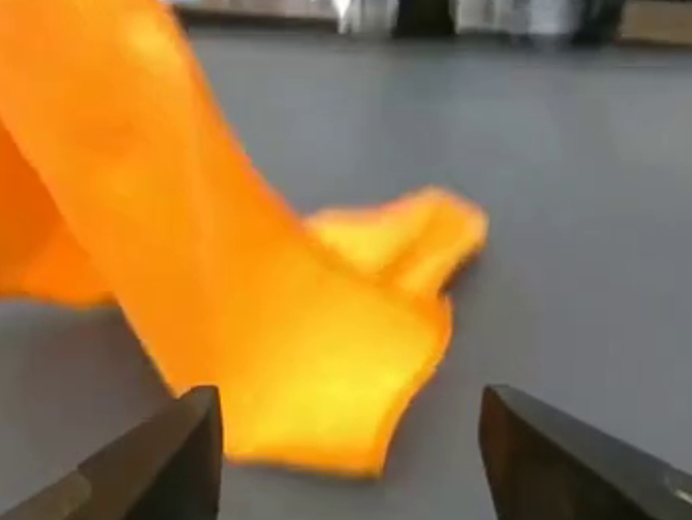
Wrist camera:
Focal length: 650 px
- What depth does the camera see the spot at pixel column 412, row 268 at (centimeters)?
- 31.5 centimeters.
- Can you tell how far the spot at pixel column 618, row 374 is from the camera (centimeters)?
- 28.4 centimeters.
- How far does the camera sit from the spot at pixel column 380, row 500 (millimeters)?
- 220 millimeters.
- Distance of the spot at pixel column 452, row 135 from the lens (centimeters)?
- 47.1 centimeters.
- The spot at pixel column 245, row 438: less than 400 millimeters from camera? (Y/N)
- Y.
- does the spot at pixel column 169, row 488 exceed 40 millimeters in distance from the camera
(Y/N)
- Y.
